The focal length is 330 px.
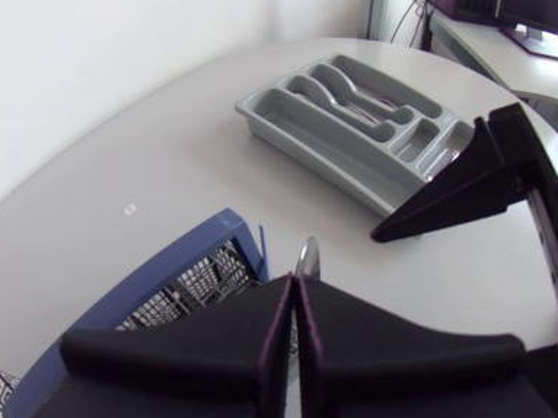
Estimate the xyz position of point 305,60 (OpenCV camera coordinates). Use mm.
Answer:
(61, -357, 737)

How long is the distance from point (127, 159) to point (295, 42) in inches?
21.25

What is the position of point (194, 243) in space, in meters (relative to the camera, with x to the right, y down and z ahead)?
(-0.048, 0.020, 0.184)

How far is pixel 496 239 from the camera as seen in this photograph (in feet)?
1.34

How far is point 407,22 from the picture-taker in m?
1.24

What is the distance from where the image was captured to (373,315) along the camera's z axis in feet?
0.21

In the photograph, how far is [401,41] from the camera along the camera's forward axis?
126.9cm

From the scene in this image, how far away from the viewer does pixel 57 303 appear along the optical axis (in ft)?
1.24

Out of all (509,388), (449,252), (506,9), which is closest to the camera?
(509,388)

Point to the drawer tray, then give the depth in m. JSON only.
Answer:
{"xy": [346, 104], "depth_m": 0.601}

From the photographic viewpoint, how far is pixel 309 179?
495 millimetres

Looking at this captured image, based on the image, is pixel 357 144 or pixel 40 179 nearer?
pixel 357 144

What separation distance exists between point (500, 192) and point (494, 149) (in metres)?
0.03

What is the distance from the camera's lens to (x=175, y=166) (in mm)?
527

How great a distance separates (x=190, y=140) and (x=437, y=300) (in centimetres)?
47.2

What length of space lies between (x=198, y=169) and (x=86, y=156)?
9.91 inches

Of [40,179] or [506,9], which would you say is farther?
[506,9]

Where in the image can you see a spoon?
(306, 257)

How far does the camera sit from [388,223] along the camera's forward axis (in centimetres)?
15.6
